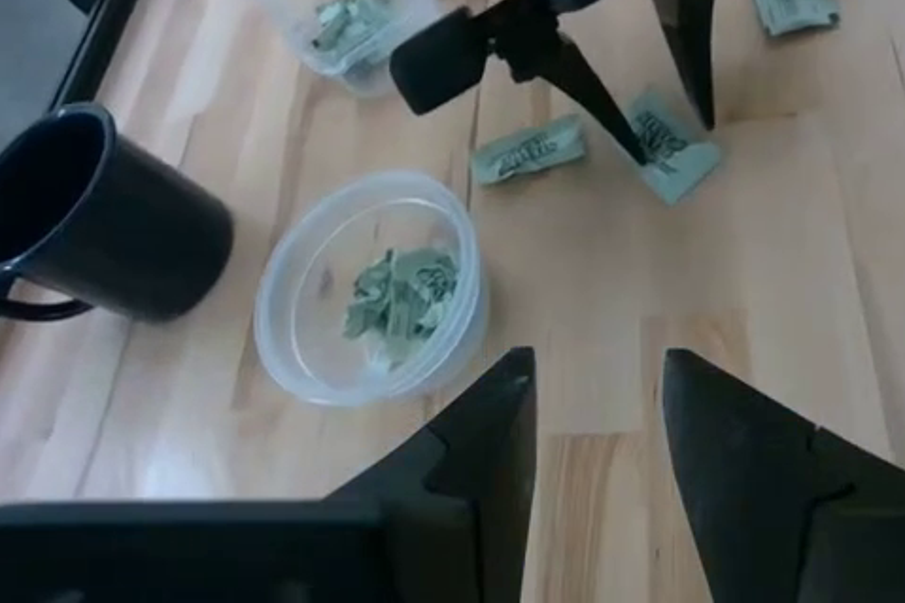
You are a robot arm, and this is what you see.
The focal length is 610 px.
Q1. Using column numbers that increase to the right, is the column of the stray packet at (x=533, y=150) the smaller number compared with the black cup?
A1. No.

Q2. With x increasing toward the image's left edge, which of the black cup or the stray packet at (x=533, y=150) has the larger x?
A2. The black cup.

